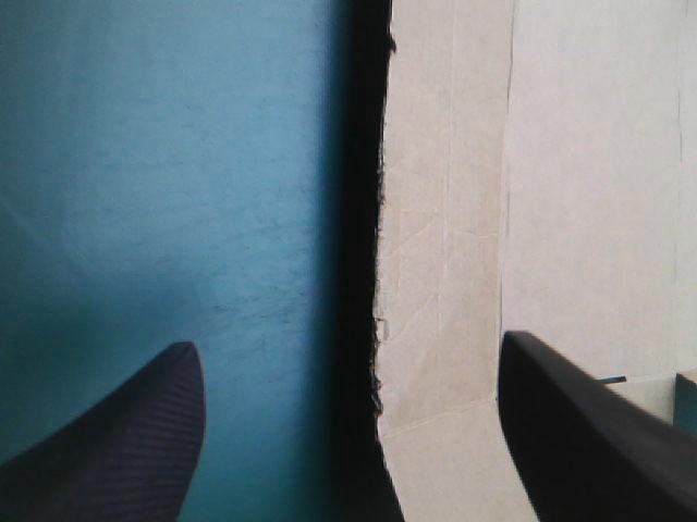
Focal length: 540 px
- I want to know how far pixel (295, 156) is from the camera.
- 207 millimeters
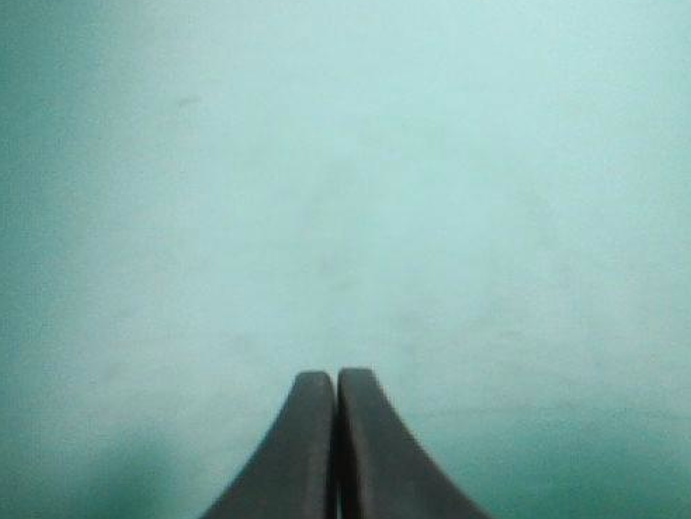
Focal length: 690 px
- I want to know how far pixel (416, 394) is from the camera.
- 223 millimeters
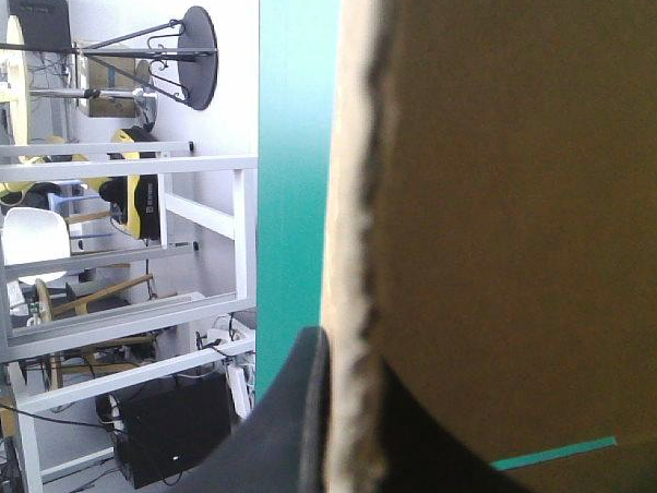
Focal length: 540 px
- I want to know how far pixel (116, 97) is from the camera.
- 3068 millimeters
